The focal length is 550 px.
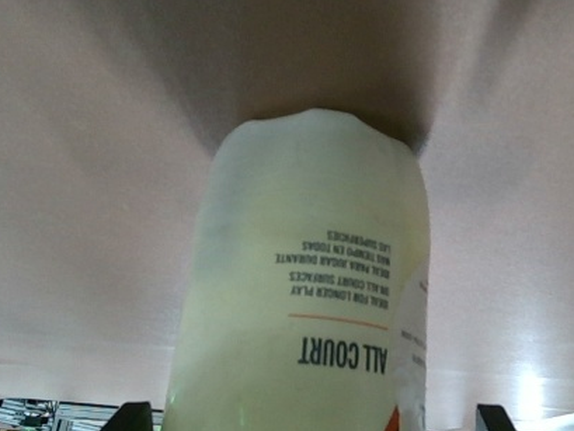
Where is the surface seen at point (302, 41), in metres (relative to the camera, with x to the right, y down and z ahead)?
(0.004, -0.044, 0.139)

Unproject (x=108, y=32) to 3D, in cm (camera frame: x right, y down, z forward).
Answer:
(-4.5, -4.7, 14.6)

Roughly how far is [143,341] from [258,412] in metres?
0.422

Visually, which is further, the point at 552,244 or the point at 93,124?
the point at 552,244

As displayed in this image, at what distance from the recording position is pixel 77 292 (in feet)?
1.252

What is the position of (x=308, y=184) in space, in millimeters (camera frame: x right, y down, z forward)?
(6, -8, 141)

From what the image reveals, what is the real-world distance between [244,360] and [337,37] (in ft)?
0.267

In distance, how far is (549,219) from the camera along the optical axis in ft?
0.684

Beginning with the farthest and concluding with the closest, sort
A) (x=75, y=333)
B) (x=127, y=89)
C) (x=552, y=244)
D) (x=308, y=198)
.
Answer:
(x=75, y=333) > (x=552, y=244) > (x=127, y=89) > (x=308, y=198)

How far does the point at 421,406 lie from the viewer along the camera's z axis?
13.6 cm

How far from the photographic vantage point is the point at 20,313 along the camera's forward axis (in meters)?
0.458

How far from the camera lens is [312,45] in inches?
5.51

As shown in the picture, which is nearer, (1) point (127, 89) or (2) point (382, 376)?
(2) point (382, 376)

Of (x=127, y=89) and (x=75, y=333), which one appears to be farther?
(x=75, y=333)

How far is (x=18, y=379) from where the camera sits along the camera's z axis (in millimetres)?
893

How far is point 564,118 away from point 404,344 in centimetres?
8.2

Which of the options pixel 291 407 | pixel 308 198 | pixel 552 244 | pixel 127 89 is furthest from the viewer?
pixel 552 244

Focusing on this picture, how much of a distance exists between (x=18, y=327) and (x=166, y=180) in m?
0.363

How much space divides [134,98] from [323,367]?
10.1cm

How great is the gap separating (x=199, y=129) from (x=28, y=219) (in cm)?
13.2

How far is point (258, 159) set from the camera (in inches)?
5.94

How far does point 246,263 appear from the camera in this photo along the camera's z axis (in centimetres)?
13.7

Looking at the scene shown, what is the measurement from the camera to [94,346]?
553mm
